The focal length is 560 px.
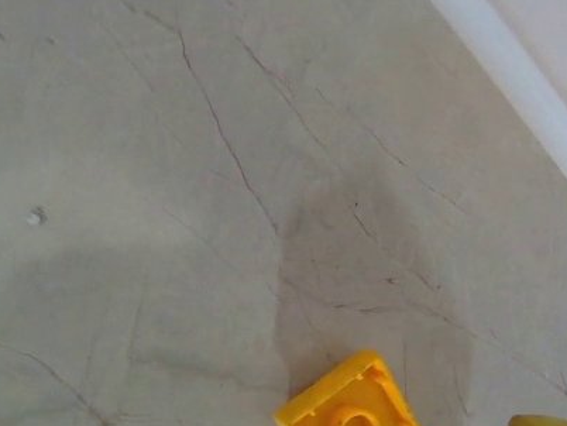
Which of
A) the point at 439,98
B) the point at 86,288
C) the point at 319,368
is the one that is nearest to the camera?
the point at 86,288

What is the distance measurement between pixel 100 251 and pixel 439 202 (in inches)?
4.02

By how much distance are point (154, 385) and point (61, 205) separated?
51 mm

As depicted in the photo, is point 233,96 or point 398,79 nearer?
point 233,96

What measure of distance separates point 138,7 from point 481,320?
137 millimetres

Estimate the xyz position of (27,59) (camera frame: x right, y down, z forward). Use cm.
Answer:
(-6.3, -3.8, 13.2)

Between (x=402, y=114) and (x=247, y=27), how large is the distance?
0.05m

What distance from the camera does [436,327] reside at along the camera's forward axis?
0.17 m

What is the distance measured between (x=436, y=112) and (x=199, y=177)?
0.258ft

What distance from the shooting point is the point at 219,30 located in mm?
152

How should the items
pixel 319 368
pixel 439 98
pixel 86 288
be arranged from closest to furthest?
pixel 86 288 → pixel 319 368 → pixel 439 98

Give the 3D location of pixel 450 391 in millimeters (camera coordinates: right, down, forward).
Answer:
(51, 55, 171)

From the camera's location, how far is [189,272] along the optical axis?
143 millimetres

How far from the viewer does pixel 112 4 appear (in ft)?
0.46

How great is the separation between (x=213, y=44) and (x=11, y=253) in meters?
0.08

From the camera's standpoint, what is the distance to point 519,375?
181mm

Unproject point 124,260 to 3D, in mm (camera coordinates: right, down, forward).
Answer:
(-40, 12, 137)

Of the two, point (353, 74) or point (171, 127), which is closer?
point (171, 127)

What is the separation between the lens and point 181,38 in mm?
148

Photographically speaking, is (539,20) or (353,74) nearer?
(539,20)

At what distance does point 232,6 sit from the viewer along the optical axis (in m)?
0.15

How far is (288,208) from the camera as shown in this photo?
0.16m

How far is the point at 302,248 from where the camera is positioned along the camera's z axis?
0.512 ft
